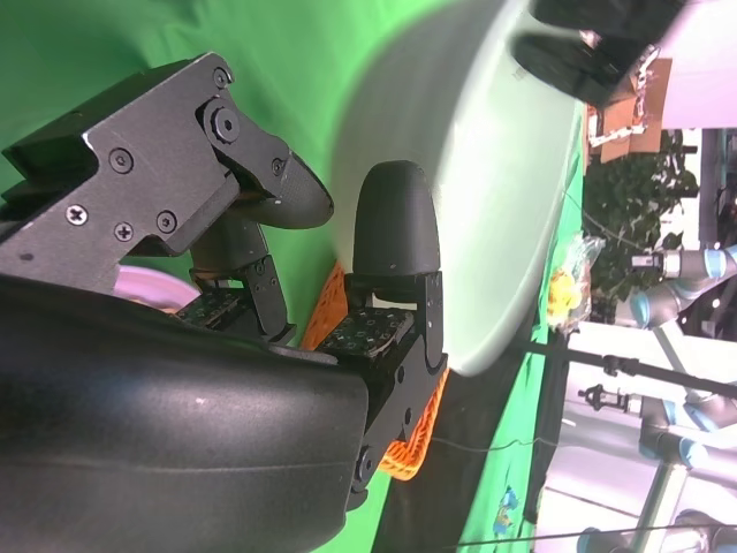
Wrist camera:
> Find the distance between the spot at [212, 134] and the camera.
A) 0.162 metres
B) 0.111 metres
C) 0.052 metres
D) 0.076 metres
B
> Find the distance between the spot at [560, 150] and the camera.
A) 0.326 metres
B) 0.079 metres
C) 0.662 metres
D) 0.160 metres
A
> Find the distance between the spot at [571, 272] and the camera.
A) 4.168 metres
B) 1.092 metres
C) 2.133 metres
B
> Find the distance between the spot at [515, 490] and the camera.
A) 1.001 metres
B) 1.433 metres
A
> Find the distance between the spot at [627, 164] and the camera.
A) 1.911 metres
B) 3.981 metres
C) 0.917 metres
B
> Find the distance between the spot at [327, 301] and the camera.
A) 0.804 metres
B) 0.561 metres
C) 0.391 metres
C
